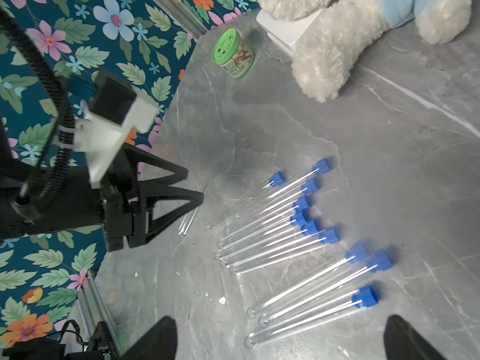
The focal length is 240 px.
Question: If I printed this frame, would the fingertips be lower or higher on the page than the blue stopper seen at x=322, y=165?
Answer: lower

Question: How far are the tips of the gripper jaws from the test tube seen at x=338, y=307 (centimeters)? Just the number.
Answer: 15

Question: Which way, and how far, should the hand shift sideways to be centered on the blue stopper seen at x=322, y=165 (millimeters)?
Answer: right: 55

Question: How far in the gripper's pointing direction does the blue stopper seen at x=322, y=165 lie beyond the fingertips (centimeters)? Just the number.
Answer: 20

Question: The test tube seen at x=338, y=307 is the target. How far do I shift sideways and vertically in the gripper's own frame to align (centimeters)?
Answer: right: 6; down: 10

